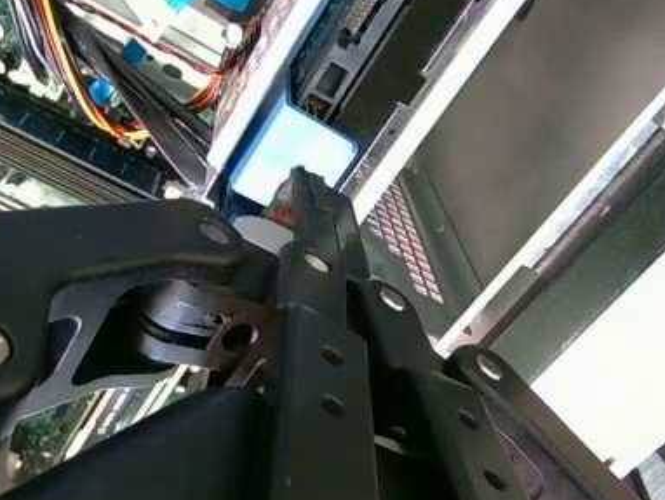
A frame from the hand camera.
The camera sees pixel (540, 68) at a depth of 26.1 centimetres.
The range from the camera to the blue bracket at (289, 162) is 17.3 centimetres.
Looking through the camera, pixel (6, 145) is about 29.8 centimetres away.
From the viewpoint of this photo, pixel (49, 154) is 29.5 centimetres away.
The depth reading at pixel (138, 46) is 25.3 centimetres.
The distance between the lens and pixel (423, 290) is 22.5 centimetres.
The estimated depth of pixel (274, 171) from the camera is 17.4 centimetres.
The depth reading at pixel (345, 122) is 17.3 centimetres.
